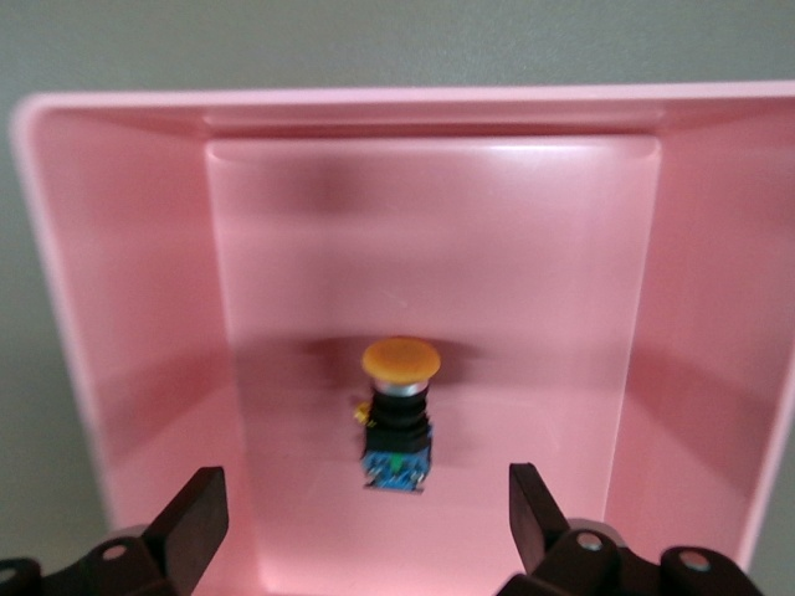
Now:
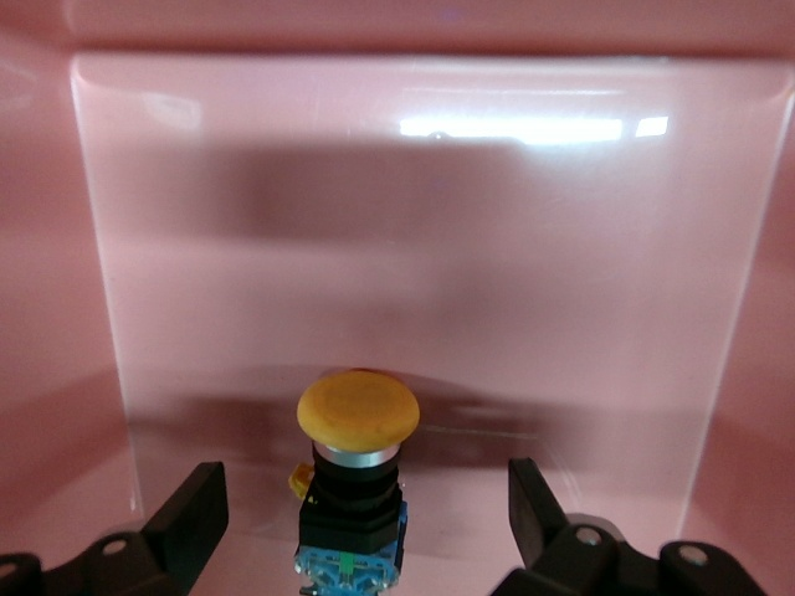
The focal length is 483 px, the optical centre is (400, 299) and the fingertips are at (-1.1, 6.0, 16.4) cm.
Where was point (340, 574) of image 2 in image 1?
[391, 471]
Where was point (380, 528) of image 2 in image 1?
[417, 437]
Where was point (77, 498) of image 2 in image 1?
[194, 420]
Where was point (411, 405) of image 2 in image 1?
[435, 355]
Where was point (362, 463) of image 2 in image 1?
[404, 393]
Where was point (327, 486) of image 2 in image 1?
[382, 409]
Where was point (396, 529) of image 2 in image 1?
[427, 440]
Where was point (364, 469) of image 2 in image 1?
[406, 398]
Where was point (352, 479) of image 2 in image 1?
[398, 404]
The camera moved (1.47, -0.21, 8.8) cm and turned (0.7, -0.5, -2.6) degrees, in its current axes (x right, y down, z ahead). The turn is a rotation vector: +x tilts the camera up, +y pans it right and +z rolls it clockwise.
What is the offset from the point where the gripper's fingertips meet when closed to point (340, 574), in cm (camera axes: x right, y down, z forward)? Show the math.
Same point in image 1: (391, 471)
Lens distortion: small
Without the rotation = (391, 471) rotated by (-0.7, 0.5, 2.6) degrees = (387, 477)
Disparity in y = 477 - 574 = -97 px
Pixels from centre = 477 - 299 = 178 px
Depth = (focal length * move down - pixels from centre * move ahead) / disparity = (483 * (-0.21) - 178 * 8.8) / (-97) = (-101.43 - 1566.4) / (-97) = -1667.83 / (-97) = 17.2 cm
Right of the camera = (x - centre x) * depth / focal length = (340 - 400) * 17.2 / 483 = -2.1 cm
Down from the camera = (y - centre y) * depth / focal length = (574 - 299) * 17.2 / 483 = 9.8 cm
From the fingertips = (right, down, depth) - fingertips = (-2.1, 9.8, 17.2) - (-1.1, 6.0, 16.4) = (-1.0, 3.8, 0.8) cm
Is that point where the fingertips would close? no
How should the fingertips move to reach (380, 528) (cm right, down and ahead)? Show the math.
Same point in image 1: (417, 437)
Lens distortion: small
Without the rotation = (417, 437) rotated by (-0.7, 0.5, 2.6) degrees = (415, 444)
Disparity in y = 444 - 528 = -84 px
Pixels from centre = 444 - 299 = 145 px
Depth = (focal length * move down - pixels from centre * move ahead) / disparity = (483 * (-0.21) - 145 * 8.8) / (-84) = (-101.43 - 1276) / (-84) = -1377.43 / (-84) = 16.4 cm
Right of the camera = (x - centre x) * depth / focal length = (380 - 400) * 16.4 / 483 = -0.7 cm
Down from the camera = (y - centre y) * depth / focal length = (528 - 299) * 16.4 / 483 = 7.8 cm
From the fingertips = (right, down, depth) - fingertips = (-0.7, 7.8, 16.4) - (-1.1, 6.0, 16.4) = (0.4, 1.8, 0.0) cm
Is that point where the fingertips would close? no
